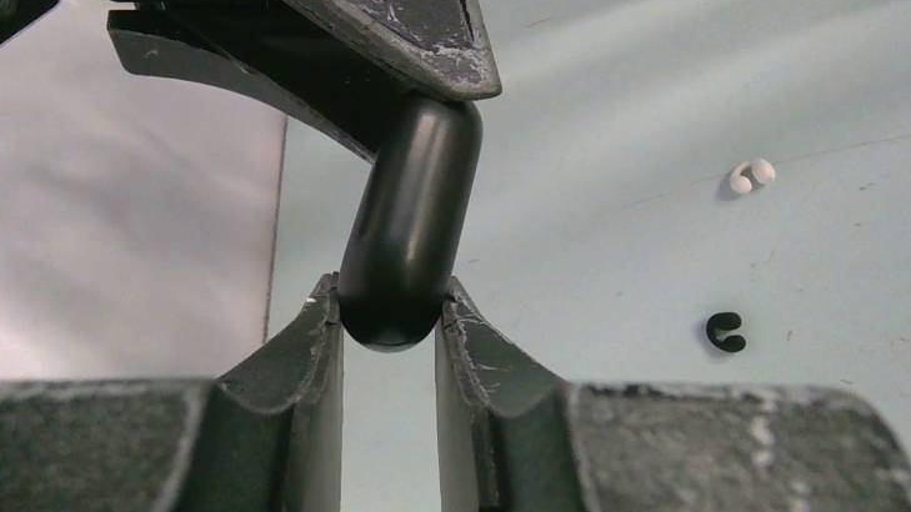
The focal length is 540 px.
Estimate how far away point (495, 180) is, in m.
0.491
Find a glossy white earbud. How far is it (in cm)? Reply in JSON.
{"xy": [759, 167], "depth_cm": 37.6}
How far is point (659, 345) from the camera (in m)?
0.385
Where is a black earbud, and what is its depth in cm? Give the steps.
Location: (725, 321)
Edges: (720, 312), (729, 353)
Span in pixels = sqrt((729 - 720)^2 + (353 - 312)^2) = 42 px
True span ≈ 2.7 cm
Depth = focal length * true span / span in pixels = 540 * 2.7 / 42 = 34.7 cm
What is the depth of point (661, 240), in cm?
40.5
